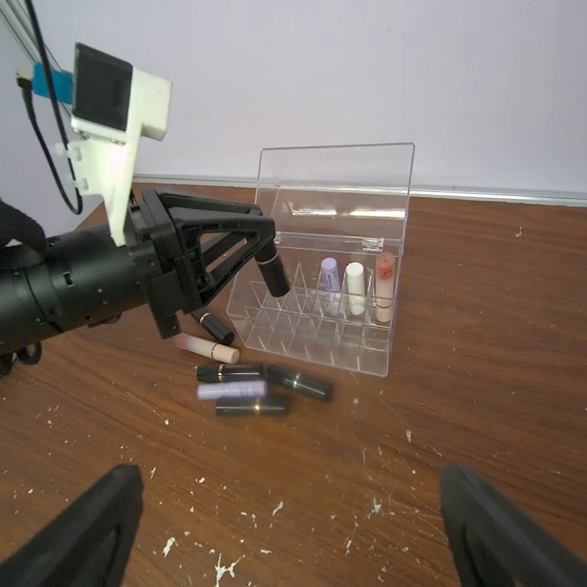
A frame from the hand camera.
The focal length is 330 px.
**Would moving right or moving left take the gripper toward the cream-white tube at <355, 288>?**
right

**Should the robot move its gripper left or right to get away from the lilac-capped tube at <329, 274>?**
left

**How far should the glossy black lipstick at <273, 274> move left/right, up/down and forward/back, in the camera's frame, to reach where the cream-white tube at <355, 288> is? Use millimeters. Positive means right and down and forward.**
91, 10, 85

**Looking at this image, if the gripper moves 570 mm forward, will the fingertips travel beyond the lilac-capped tube at <329, 274>? (Y/N)**
Y

